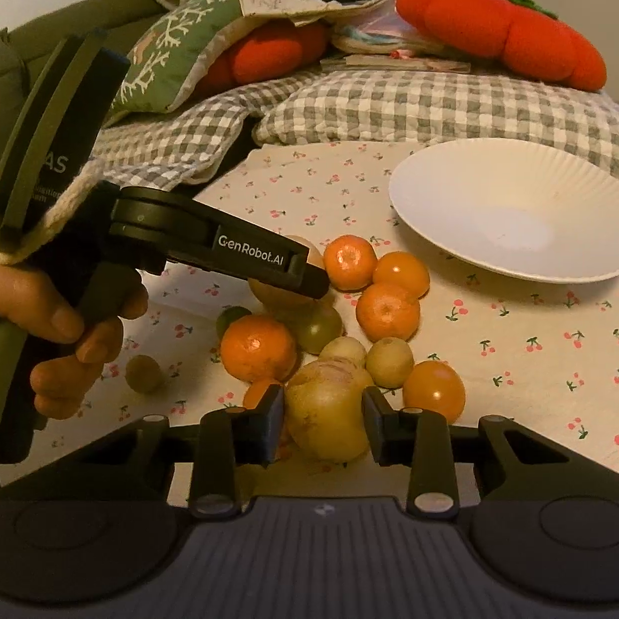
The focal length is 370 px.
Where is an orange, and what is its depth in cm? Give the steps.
Position in the image: (388, 310)
Endpoints: (356, 313), (420, 309)
Span in pixels = √((420 - 356)² + (313 - 309)²) = 64 px
Physical span ≈ 3.8 cm
Distance from the camera = focal length · physical span / span in pixels = 370 · 3.8 / 64 = 22.0 cm
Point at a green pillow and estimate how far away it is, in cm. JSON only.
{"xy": [174, 54], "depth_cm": 43.8}
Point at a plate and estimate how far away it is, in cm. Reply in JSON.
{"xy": [527, 211], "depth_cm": 28.0}
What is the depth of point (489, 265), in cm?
19.4
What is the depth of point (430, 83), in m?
0.397
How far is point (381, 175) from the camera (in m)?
0.369
